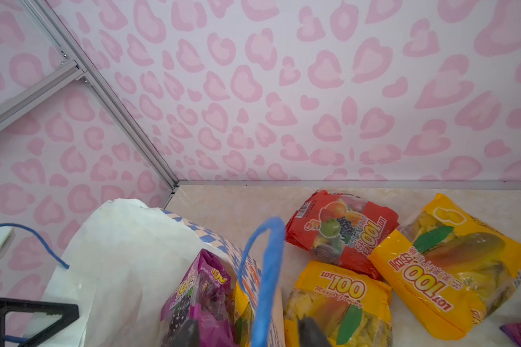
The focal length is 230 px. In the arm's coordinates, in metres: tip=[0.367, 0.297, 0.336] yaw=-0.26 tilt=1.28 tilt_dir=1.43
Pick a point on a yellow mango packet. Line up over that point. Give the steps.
Yellow mango packet: pixel (455, 268)
Spot straight below the gripper: below the picture
Error right in the picture ≈ 0.187 m
Error up in the picture ≈ 0.117 m
Picture right, in the arm's axes = (cos(yaw), sin(yaw)) = (cos(-0.26), sin(-0.26)) = (0.966, -0.257)
Picture up, in the arm's axes = (-sin(yaw), cos(yaw)) = (0.257, 0.966)
Move = error right × picture right + error up × picture up = 0.187 × (0.966, -0.257) + 0.117 × (0.257, 0.966) = (0.211, 0.065) m
New position = tip + move = (0.367, 0.297) + (0.211, 0.065) = (0.578, 0.362) m
Distance to move = √(0.211² + 0.065²) = 0.221 m
Lined up before the move (within 0.02 m)? 0.221 ≥ 0.02, so no
